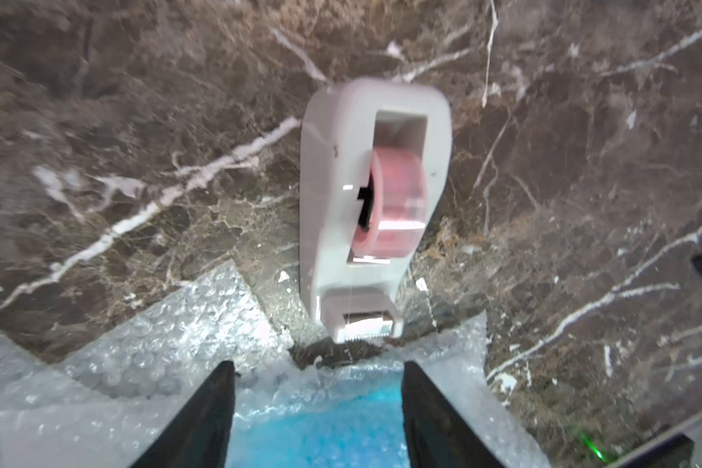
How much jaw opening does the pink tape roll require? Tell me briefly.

0.024 metres wide.

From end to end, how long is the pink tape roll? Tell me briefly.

Roughly 0.043 metres at its longest.

